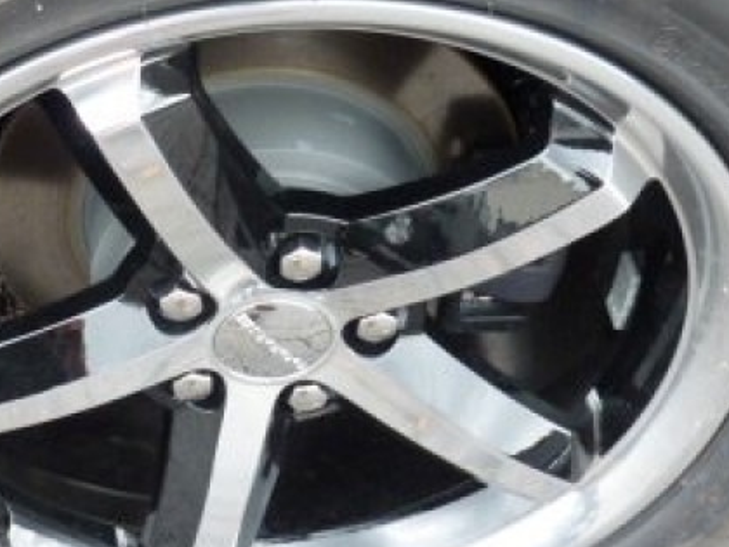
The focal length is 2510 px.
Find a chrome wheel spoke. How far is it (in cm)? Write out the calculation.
Location: (485, 226)
Endpoints: (325, 297), (637, 169)
Size in pixels = √((637 − 325)² + (297 − 169)²) = 337 px
Physical size ≈ 17.8 cm
Distance from the camera = focal length × physical size ÷ size in pixels = 2510 × 17.8 ÷ 337 = 132.6 cm
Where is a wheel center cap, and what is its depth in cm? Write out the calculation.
Location: (273, 339)
Endpoints: (214, 348), (335, 330)
Size in pixels = √((335 − 214)² + (348 − 330)²) = 122 px
Physical size ≈ 6.6 cm
Distance from the camera = focal length × physical size ÷ size in pixels = 2510 × 6.6 ÷ 122 = 135.8 cm
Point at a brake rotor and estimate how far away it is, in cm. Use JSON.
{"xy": [273, 117], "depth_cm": 141.3}
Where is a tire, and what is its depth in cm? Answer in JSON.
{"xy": [252, 167], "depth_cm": 132.1}
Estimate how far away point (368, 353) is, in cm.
135.9
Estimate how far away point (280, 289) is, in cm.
131.6
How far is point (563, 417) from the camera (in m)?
1.420
